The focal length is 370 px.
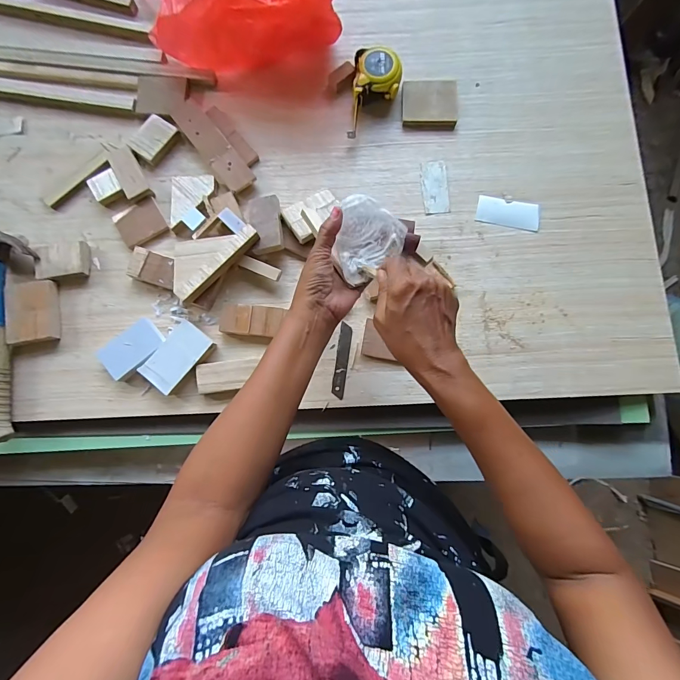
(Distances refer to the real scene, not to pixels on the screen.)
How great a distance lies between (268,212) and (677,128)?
5.409 ft

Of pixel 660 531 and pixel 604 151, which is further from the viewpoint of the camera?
pixel 660 531

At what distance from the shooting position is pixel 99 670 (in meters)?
0.170

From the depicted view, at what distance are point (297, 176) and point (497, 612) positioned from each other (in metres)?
0.547

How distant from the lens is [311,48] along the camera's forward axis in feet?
1.777

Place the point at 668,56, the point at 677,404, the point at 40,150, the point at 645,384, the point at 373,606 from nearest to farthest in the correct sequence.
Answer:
the point at 373,606 → the point at 645,384 → the point at 40,150 → the point at 677,404 → the point at 668,56

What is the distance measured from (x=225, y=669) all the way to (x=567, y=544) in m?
0.256

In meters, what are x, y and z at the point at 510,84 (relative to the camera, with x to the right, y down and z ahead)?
(0.261, -0.390, 0.562)

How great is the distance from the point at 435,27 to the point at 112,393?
0.724 meters

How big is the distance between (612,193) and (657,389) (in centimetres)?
28.0

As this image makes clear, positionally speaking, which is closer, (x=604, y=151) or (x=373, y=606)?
(x=373, y=606)

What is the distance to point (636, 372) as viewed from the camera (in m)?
0.494

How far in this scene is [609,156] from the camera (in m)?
0.533

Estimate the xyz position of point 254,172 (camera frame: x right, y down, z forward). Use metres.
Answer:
(-0.128, -0.249, 0.549)

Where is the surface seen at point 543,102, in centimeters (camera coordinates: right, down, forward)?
(30.9, -35.9, 55.9)

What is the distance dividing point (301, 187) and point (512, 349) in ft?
1.254

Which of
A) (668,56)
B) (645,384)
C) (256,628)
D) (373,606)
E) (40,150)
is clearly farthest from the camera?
(668,56)

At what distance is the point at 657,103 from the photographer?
4.444 feet

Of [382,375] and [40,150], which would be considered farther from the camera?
[40,150]

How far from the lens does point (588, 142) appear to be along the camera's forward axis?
1.777ft

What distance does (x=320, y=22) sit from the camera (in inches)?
20.00

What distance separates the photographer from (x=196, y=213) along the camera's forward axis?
20.41 inches

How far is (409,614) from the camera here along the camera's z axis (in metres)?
0.195
